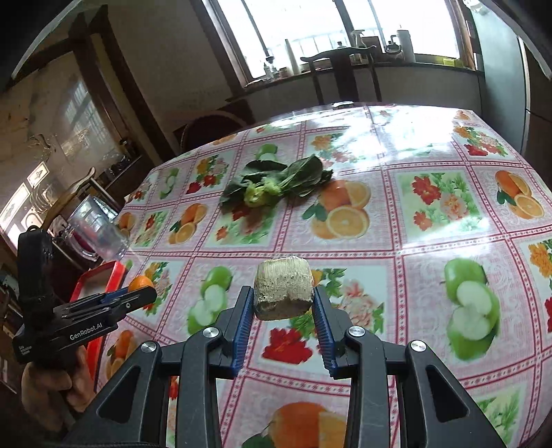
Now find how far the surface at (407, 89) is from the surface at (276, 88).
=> 881 mm
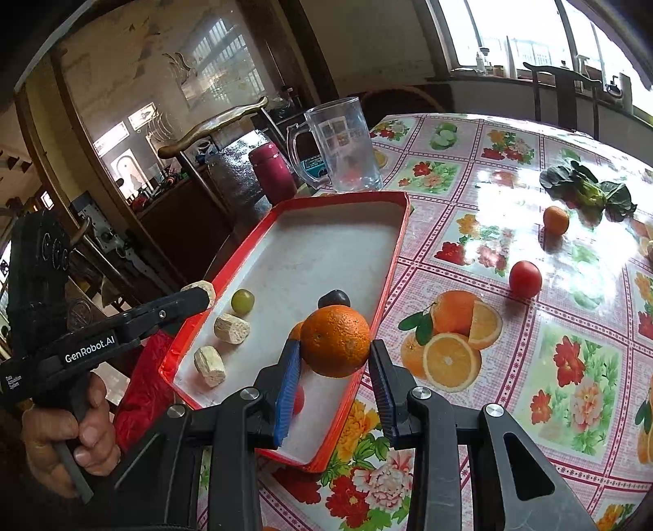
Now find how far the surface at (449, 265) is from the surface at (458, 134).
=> 314 mm
